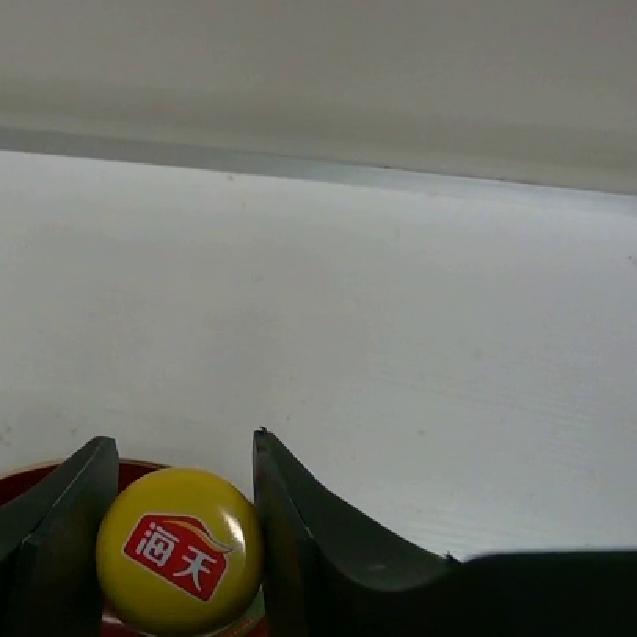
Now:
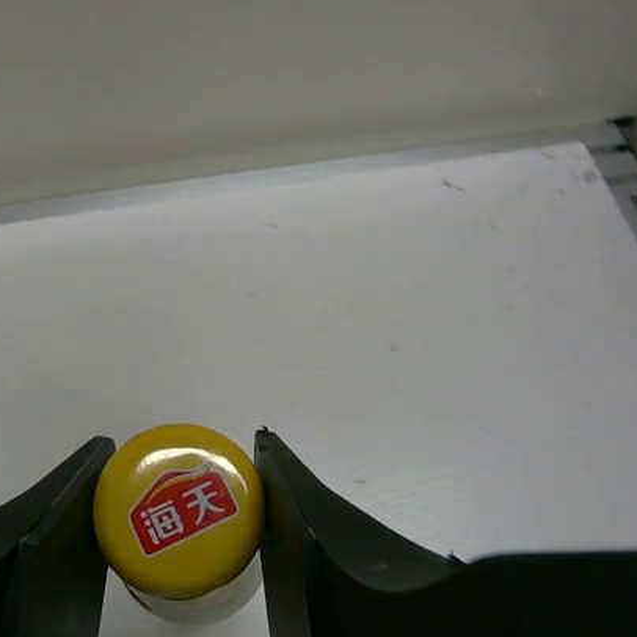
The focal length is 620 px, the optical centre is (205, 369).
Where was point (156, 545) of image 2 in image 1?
moved
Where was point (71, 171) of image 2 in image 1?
[568, 157]
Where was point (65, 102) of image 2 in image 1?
[635, 77]
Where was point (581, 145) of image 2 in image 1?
out of view
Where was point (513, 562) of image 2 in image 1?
on the gripper
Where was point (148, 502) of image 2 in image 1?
moved
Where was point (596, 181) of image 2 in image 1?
out of view
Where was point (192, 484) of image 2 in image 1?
moved
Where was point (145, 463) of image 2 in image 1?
moved
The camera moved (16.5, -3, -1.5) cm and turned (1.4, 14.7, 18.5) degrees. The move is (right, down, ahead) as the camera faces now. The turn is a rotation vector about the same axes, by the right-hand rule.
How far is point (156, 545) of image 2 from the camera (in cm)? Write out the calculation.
Match in image 1: it moved, so can't triangulate
Depth by eye: about 11.1 cm
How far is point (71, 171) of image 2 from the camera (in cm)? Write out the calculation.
Match in image 1: (568, 157)
Lens distortion: small
Corrected for the turn = (568, 157) rotated by (-1.4, -14.7, -18.5) degrees = (307, 122)
Disparity in x = 307 - 71 = 236 px
Pixels from centre = 307 - 205 = 102 px
Depth = (focal length * move right - pixels from centre * move ahead) / disparity = (620 * 16.5 - 102 * (-1.5)) / 236 = (10230 - (-153)) / 236 = 10383 / 236 = 44.0 cm
